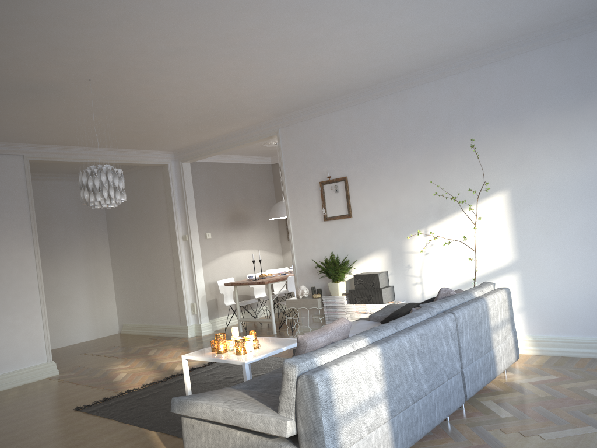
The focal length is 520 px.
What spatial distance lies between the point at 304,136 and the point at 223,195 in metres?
2.72

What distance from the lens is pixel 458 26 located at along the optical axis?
4.04 meters

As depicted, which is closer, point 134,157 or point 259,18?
point 259,18

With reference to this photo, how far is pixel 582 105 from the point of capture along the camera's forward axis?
14.0 ft

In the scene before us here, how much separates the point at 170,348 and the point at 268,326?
1514mm

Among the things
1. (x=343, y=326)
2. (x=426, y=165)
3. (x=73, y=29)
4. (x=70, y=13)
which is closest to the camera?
(x=343, y=326)

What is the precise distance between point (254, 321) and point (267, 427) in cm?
499

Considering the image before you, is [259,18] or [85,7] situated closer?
[85,7]

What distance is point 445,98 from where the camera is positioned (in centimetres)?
504

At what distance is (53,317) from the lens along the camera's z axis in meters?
8.22

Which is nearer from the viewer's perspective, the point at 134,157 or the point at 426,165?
the point at 426,165

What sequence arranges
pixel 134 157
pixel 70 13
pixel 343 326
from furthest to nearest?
pixel 134 157, pixel 70 13, pixel 343 326

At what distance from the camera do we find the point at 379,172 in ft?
18.3

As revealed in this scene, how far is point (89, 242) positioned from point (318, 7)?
673 cm

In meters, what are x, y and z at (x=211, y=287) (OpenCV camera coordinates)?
(-1.37, 0.88, 8.17)

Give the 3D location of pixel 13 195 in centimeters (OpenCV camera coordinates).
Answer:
(-335, -43, 607)

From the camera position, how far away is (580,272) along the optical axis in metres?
4.38

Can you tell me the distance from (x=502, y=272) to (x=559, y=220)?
27.2 inches

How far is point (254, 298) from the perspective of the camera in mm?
8261

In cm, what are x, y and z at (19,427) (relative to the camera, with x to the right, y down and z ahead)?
(-234, 164, 434)

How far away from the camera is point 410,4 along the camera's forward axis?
3.52 metres

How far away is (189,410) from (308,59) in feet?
9.74

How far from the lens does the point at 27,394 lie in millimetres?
5456
